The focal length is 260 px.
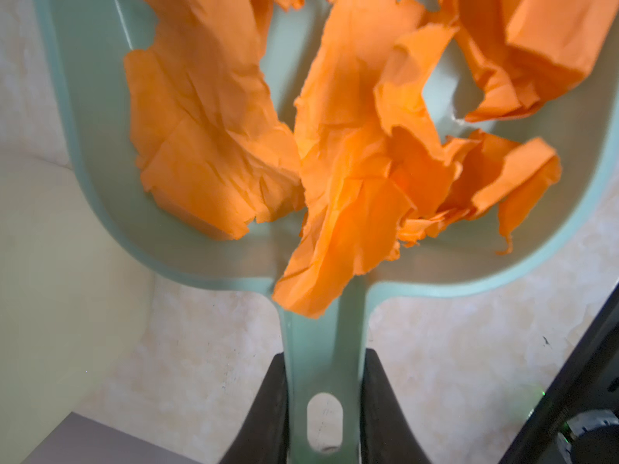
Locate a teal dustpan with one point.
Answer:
(98, 120)

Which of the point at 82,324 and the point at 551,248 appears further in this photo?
the point at 82,324

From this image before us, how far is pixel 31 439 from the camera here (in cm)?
19.6

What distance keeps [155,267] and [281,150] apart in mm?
52

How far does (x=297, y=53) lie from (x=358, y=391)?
0.385 feet

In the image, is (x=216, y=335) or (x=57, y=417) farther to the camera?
(x=216, y=335)

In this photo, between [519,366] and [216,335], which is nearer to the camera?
[519,366]

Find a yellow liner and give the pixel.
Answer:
(5, 281)

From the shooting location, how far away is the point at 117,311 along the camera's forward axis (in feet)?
0.771

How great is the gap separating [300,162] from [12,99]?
0.339 meters

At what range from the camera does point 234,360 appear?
301 millimetres

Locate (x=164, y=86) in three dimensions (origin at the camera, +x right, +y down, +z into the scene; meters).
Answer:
(-0.053, -0.050, 0.096)

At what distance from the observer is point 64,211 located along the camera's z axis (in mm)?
201

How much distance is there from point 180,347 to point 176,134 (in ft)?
0.934

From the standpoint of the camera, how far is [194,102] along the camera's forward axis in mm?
94

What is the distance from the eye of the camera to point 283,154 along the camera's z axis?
8.7 cm

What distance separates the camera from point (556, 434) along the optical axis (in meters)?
0.224

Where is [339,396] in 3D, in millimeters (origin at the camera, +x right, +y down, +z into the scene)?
(10, 47, 82)

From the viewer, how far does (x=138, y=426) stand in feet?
1.217
